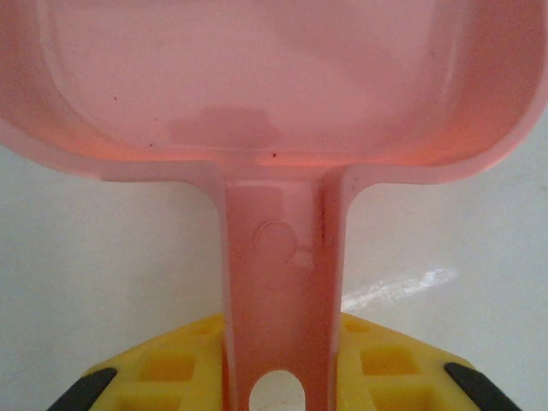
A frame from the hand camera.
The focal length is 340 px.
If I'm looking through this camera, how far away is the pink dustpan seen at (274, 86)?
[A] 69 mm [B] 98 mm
B
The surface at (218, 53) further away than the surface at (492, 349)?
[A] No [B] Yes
A
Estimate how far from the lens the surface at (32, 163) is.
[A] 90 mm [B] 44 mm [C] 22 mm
A
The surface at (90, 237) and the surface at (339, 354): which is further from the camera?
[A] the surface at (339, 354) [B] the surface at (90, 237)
B
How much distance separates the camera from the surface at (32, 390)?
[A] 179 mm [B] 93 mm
B
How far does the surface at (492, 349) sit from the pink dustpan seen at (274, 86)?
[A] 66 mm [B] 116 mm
B
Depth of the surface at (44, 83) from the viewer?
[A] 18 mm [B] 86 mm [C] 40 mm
B
